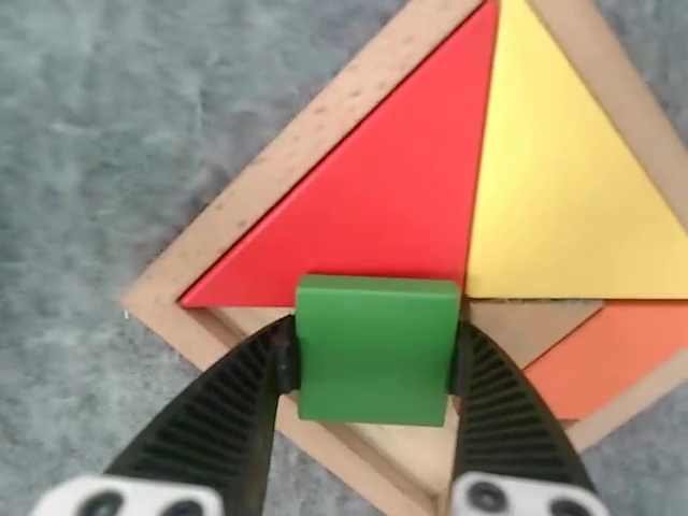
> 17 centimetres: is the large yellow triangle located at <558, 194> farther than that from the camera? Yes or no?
no
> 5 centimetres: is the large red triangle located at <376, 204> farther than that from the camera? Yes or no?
yes
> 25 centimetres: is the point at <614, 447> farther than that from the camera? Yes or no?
no
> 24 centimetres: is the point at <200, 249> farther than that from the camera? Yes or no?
no
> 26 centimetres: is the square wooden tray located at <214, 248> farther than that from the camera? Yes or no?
no
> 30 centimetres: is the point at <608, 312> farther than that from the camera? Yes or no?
no
